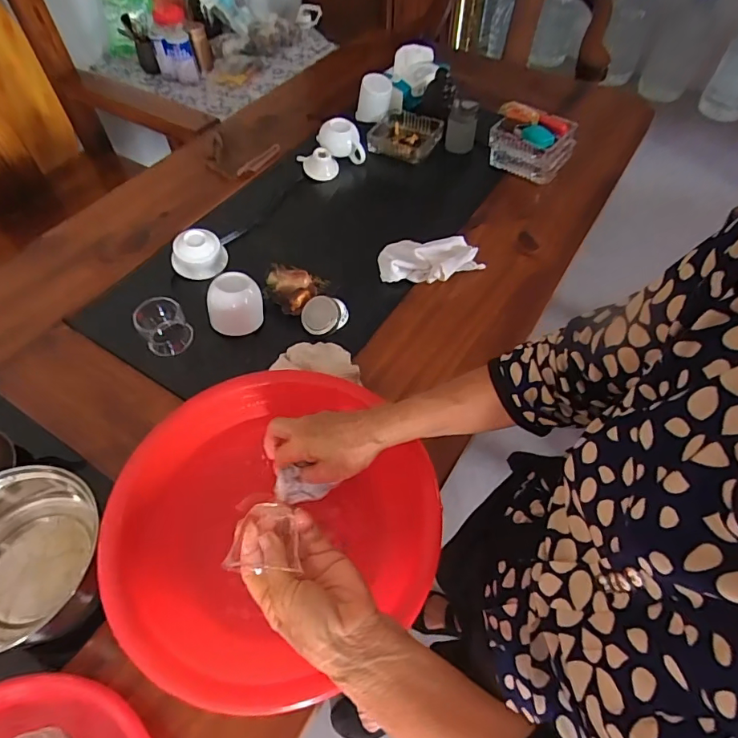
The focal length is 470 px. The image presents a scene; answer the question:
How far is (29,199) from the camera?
1.269 metres

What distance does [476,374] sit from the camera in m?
0.431

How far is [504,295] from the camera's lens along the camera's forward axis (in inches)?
27.90

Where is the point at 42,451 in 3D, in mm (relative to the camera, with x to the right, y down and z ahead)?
(-438, 110, 633)

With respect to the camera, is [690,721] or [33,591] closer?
[690,721]

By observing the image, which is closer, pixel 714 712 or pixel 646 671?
pixel 714 712

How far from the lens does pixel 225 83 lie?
134.6 cm

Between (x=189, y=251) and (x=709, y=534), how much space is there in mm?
705

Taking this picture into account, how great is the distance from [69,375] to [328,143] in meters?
0.607

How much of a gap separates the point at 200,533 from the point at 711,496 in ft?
1.420

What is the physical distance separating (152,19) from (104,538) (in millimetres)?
1548

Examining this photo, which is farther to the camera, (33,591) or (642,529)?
(33,591)

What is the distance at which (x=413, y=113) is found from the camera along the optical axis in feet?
3.161

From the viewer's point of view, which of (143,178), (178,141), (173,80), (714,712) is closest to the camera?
(714,712)

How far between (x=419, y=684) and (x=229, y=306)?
50.5 centimetres

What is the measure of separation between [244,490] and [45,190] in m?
1.224

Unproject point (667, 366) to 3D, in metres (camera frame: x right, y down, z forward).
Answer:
(0.180, -0.001, 0.284)

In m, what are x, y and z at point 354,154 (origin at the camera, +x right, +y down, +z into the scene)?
(-0.027, -0.415, 0.911)

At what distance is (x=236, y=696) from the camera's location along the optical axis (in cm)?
36.1

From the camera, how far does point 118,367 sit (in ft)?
2.088

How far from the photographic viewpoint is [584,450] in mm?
314

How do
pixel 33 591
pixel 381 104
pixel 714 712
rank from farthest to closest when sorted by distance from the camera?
pixel 381 104, pixel 33 591, pixel 714 712

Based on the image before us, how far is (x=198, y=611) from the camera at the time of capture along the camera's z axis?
42.6 cm
